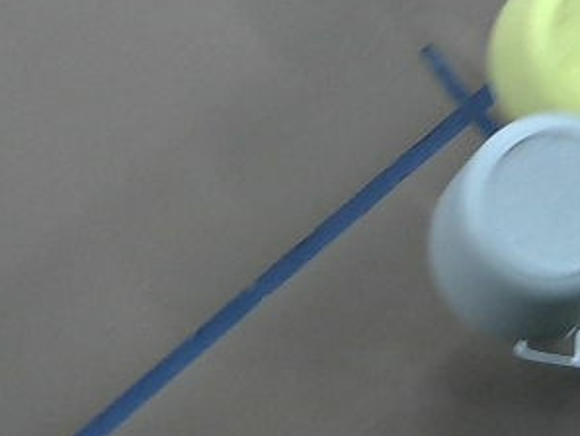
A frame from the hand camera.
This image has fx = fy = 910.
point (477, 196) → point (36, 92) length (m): 0.26
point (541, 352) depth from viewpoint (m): 0.41
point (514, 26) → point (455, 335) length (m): 0.16
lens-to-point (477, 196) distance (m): 0.27
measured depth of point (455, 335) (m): 0.42
